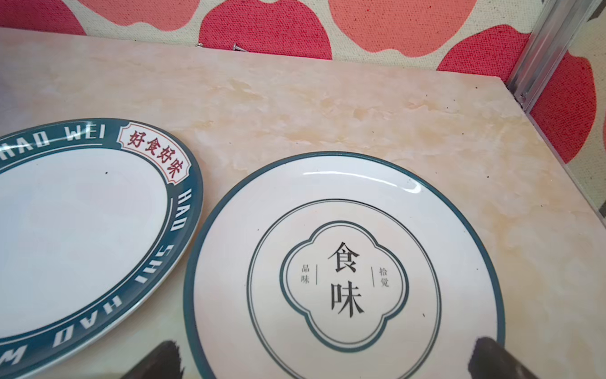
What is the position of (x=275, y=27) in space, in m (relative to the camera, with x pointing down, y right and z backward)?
(-0.203, -0.034, -0.404)

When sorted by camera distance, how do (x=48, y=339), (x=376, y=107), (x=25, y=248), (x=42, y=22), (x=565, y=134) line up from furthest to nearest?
(x=42, y=22) > (x=565, y=134) > (x=376, y=107) > (x=25, y=248) > (x=48, y=339)

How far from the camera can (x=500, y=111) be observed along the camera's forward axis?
323 mm

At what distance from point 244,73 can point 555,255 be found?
0.33 metres

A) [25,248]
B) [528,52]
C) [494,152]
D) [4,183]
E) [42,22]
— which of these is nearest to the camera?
[25,248]

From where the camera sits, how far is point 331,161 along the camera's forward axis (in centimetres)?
23.7

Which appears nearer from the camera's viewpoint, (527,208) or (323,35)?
(527,208)

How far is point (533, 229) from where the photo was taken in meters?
0.22

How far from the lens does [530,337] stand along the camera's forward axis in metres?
0.17

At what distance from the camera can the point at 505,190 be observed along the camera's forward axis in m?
0.24

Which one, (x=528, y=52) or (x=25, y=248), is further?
(x=528, y=52)

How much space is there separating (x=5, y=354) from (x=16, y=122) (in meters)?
0.20

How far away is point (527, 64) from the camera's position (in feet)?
1.25

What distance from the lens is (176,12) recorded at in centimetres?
40.4

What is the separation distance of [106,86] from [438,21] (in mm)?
395

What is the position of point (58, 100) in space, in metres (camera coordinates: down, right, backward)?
(-0.079, -0.227, -0.300)

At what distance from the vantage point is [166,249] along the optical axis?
0.617ft

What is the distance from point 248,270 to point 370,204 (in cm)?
9.5

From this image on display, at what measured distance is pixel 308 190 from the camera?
0.23 metres

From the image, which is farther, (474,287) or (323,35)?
(323,35)

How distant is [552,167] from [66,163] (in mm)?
409

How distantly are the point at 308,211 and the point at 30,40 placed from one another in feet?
1.30

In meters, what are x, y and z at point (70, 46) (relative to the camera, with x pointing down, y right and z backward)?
(-0.156, -0.267, -0.369)
